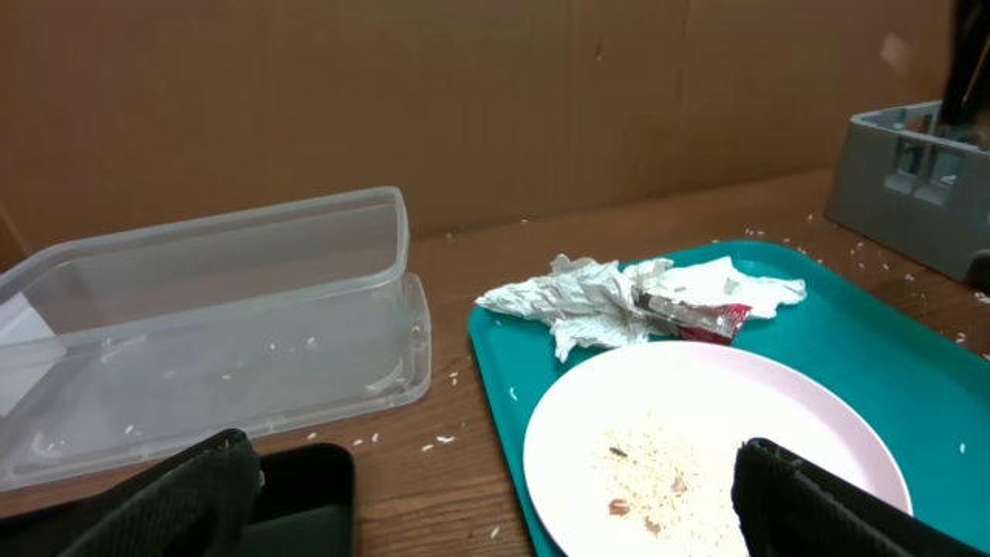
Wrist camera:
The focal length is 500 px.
From which side should air be blown at the teal tray located at (913, 381) to move it away from the photo's middle, right or left?
left
To tap the red wrapper located at (696, 324) on the edge farthest from the gripper, which edge should the gripper aim for, right or left as seen by the camera?
right
Splitting the image down the middle, would the right piece hold more or less of the red wrapper located at (696, 324) than the left piece?
more
Which half, bottom or top, does the white plate located at (706, 379) occupy after the frame is given a three-quarter turn anticlockwise?
bottom
